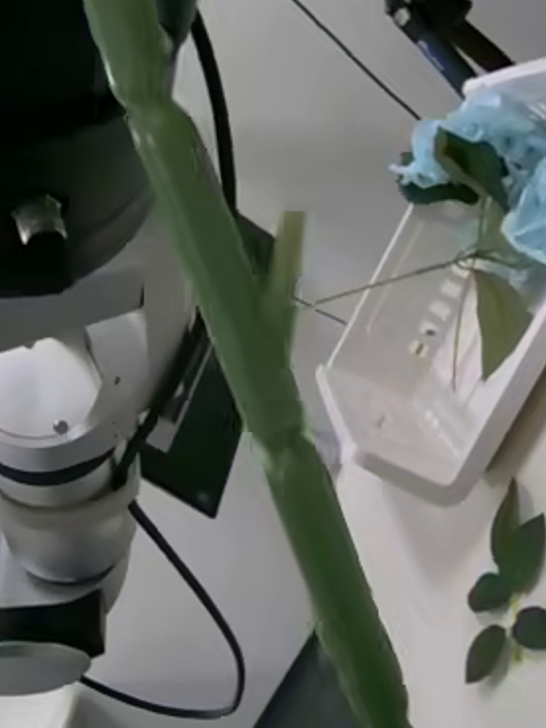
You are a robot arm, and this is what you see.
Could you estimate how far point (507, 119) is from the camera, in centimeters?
72.2
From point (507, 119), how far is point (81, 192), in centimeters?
64.2
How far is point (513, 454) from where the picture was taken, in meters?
0.645
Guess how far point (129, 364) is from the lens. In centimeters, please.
29.8
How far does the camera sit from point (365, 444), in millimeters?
675
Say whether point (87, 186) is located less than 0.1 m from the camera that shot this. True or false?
False
